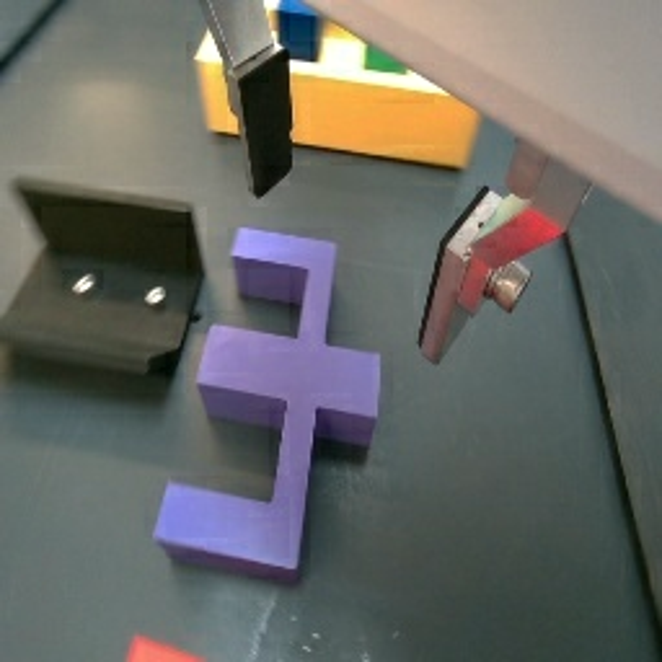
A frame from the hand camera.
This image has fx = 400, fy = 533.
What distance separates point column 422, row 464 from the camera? It's about 23.6 cm away.
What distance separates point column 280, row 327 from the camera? It's about 27.6 cm away.
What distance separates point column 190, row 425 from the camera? It's about 24.1 cm away.
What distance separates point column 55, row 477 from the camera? It's about 22.4 cm away.
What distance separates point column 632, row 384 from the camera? It's about 24.3 cm away.
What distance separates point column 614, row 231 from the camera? It's about 28.7 cm away.
